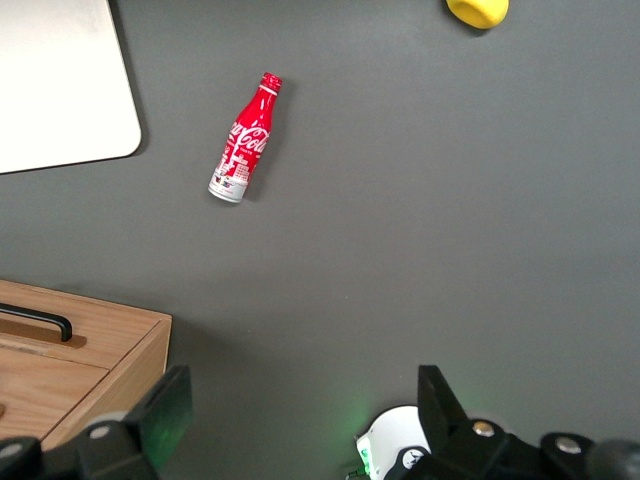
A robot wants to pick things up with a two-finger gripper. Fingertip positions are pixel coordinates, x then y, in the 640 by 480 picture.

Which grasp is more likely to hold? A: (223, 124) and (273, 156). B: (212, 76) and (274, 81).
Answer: A

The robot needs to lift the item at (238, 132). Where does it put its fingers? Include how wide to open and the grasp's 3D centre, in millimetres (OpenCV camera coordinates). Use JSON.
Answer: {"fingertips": [[227, 127], [271, 149]], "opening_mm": 71, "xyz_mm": [-110, -149, 565]}

